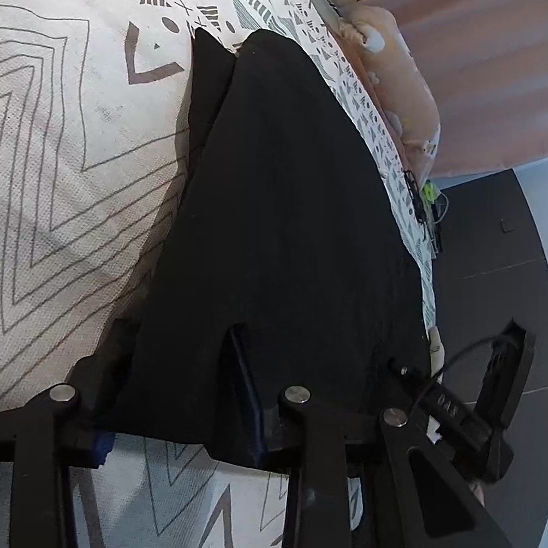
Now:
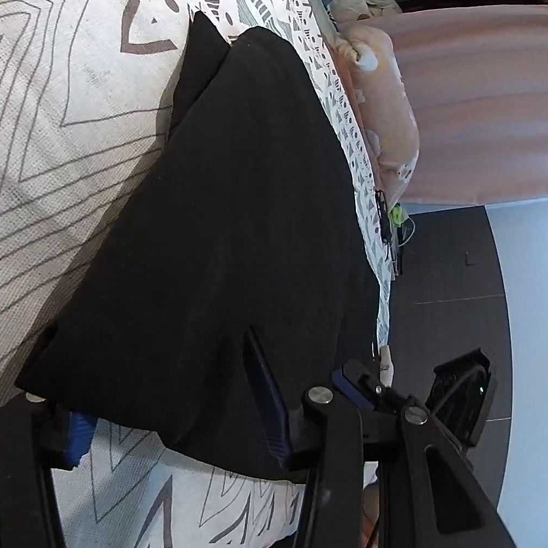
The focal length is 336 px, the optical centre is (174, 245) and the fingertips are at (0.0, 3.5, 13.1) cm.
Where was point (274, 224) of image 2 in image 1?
[300, 226]
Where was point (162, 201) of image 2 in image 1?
[190, 225]
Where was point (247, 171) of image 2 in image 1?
[268, 179]
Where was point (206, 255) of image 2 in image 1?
[236, 269]
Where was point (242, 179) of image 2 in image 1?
[263, 189]
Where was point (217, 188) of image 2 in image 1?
[241, 202]
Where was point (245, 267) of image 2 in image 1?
[275, 273]
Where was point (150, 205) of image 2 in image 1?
[178, 231]
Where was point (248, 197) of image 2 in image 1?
[271, 205]
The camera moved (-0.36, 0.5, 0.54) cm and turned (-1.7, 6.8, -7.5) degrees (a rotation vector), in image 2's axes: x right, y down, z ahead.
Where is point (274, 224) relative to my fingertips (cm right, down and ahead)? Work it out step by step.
In image 1: (300, 226)
Lens distortion: too large to triangulate
Estimated depth ≈ 17.7 cm
Right of the camera ≈ 5.5 cm
Down from the camera ≈ -1.2 cm
Offset = (right, down, depth) − fingertips = (5.5, -1.2, 17.7) − (0.0, 3.5, 13.1) = (5.5, -4.7, 4.6) cm
Between the fingers? no
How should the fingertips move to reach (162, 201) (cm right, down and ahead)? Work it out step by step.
In image 1: (190, 225)
Lens distortion: small
Corrected for the turn = (190, 225) rotated by (1.7, -6.8, 7.5) degrees = (153, 215)
Parallax in y = 215 − 201 = 14 px
Pixels from centre = 215 − 245 = -30 px
Depth = (focal length × move down − pixels from centre × move ahead) ÷ parallax = (336 × 0.5 − (-30) × 0.54) ÷ 14 = (168 − (-16.2)) ÷ 14 = 184.2 ÷ 14 = 13.2 cm
Right of the camera = (x − centre x) × depth ÷ focal length = (162 − 174) × 13.2 ÷ 336 = -0.5 cm
Down from the camera = (y − centre y) × depth ÷ focal length = (201 − 245) × 13.2 ÷ 336 = -1.7 cm
Offset = (right, down, depth) − fingertips = (-0.5, -1.7, 13.2) − (0.0, 3.5, 13.1) = (-0.5, -5.2, 0.1) cm
Between the fingers? no
